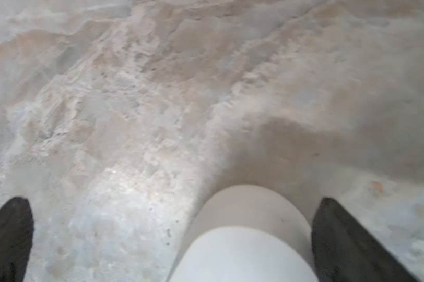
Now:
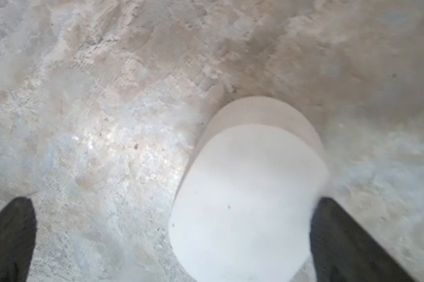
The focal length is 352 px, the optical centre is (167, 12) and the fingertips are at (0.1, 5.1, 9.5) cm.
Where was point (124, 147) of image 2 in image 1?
[85, 236]
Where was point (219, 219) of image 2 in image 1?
out of view
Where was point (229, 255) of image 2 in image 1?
out of view
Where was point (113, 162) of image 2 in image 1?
[77, 250]
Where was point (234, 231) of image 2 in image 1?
out of view
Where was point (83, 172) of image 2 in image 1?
[52, 261]
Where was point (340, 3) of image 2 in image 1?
[255, 88]
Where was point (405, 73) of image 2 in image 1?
[327, 151]
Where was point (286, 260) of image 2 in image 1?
out of view
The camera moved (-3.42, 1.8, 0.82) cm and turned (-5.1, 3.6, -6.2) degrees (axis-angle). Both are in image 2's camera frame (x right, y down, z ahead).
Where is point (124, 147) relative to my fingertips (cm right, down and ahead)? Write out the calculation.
In image 1: (85, 236)
Lens distortion: small
Without the rotation = (85, 236) rotated by (5.1, -3.6, 6.2) degrees = (45, 187)
Shift in x = 45 - 124 = -79 px
Pixels from centre = 45 - 167 = -122 px
Depth = (focal length * move right - pixels from centre * move ahead) / shift = (352 * (-3.42) - (-122) * 0.82) / (-79) = (-1203.84 - (-100.04)) / (-79) = -1103.8 / (-79) = 14.0 cm
Right of the camera: about -1.7 cm
Down from the camera: about 5.0 cm
Offset = (right, down, depth) - fingertips = (-1.7, 5.0, 14.0) - (0.1, 5.1, 9.5) = (-1.8, -0.1, 4.5) cm
Would the fingertips close on that exact spot? no
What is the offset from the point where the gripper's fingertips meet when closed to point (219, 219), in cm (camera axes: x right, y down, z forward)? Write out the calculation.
In image 1: out of view, so can't triangulate
Estimated depth: about 10.1 cm
Right of the camera: about 1.5 cm
Down from the camera: about 5.5 cm
Offset = (right, down, depth) - fingertips = (1.5, 5.5, 10.1) - (0.1, 5.1, 9.5) = (1.4, 0.4, 0.6) cm
Would the fingertips close on that exact spot? yes
